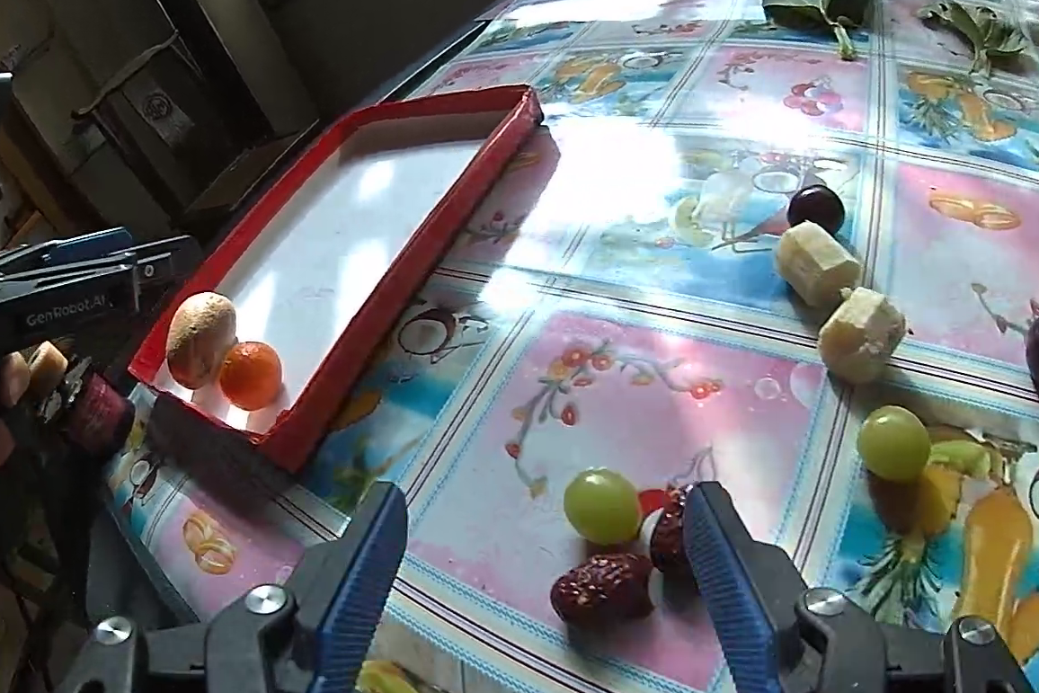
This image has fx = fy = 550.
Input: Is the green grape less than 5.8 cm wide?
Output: yes
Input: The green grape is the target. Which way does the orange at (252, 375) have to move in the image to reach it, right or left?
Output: right
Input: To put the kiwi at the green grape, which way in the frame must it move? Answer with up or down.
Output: down
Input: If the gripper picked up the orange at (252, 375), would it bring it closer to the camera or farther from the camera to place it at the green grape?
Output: closer
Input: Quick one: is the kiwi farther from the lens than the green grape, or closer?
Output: farther
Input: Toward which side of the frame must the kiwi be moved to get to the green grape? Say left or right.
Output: right
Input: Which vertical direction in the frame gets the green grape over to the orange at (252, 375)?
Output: up
